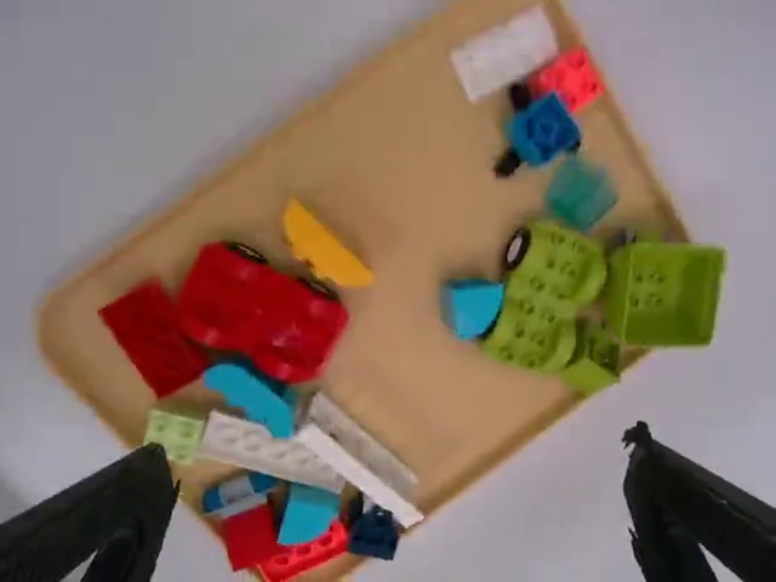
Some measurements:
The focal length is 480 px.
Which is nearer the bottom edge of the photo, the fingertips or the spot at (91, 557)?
the spot at (91, 557)
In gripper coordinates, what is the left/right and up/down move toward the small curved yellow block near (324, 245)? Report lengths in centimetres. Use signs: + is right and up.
(-4.3, -2.1)
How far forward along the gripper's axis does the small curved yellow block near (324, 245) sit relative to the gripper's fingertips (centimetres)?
18.5
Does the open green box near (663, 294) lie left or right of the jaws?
right
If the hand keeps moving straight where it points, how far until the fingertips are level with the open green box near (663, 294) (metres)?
0.205
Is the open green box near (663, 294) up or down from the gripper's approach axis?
down
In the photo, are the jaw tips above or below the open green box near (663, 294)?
below
